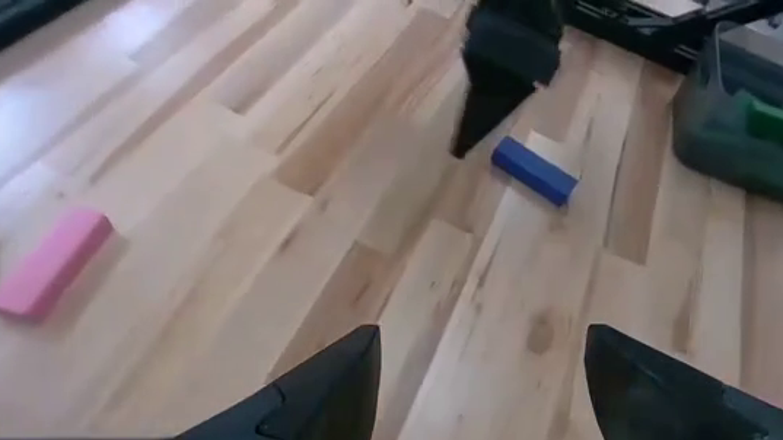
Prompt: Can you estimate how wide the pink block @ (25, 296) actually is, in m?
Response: 0.027 metres.

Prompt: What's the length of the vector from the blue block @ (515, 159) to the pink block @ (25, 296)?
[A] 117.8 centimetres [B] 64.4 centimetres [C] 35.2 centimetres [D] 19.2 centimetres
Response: [C]

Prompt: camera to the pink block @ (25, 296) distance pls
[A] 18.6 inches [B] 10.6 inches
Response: [B]

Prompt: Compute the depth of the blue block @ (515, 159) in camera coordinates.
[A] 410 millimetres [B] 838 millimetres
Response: [A]

